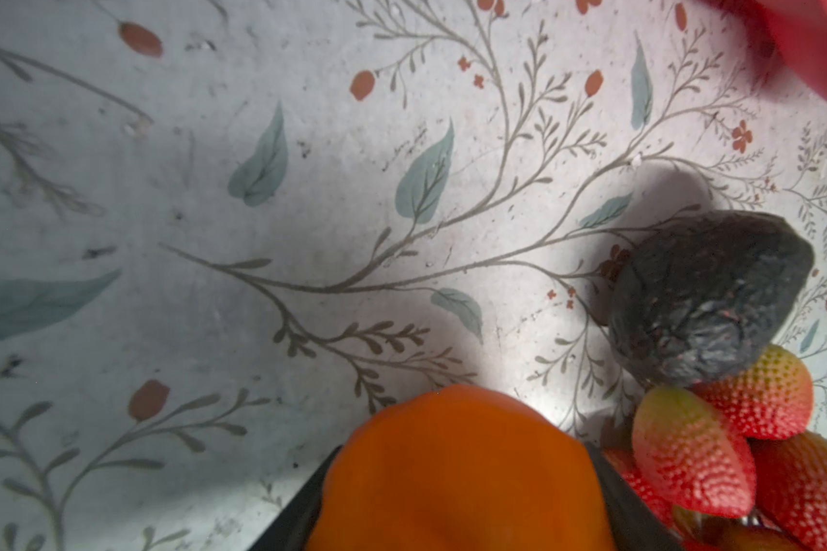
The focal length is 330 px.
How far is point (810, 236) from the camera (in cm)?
18.9
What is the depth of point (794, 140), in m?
0.167
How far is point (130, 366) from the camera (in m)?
0.086
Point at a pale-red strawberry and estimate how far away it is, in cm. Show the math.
Pixel: (694, 460)
Opposite edges: (667, 500), (722, 414)
Apparent span = √((722 - 667)² + (500 - 414)²) = 102 px
True span ≈ 3.3 cm
Depth = focal length · true span / apparent span = 330 · 3.3 / 102 = 10.7 cm
